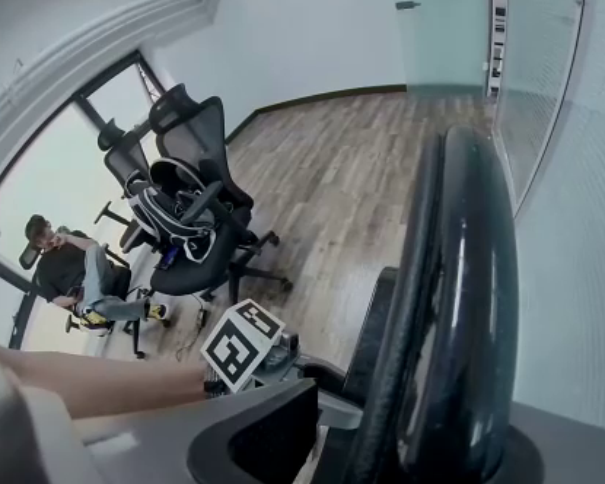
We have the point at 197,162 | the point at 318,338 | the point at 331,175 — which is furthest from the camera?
the point at 331,175

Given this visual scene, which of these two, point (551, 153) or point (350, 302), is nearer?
point (551, 153)

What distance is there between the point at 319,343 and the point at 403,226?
79.3cm

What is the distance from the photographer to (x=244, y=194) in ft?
3.86

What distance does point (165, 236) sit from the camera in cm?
107.1

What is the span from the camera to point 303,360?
10.43 inches

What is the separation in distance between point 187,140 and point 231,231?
58.4cm

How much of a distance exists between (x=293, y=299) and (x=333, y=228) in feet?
1.67

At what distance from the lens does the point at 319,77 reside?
253.1 cm

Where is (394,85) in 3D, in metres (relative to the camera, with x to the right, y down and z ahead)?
(0.940, -1.873, 2.198)

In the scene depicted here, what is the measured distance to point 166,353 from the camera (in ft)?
4.67

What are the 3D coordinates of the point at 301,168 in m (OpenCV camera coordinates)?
(-0.026, -0.645, 1.957)

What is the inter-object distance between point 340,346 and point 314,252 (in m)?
0.59

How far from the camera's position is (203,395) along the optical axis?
24.1 centimetres

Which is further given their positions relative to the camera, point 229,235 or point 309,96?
point 309,96

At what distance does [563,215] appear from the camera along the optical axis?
15.09 inches

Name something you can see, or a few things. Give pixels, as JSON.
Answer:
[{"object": "backrest", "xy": [473, 293]}, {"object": "dark frame tube", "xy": [392, 350]}]

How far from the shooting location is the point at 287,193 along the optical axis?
1815 mm
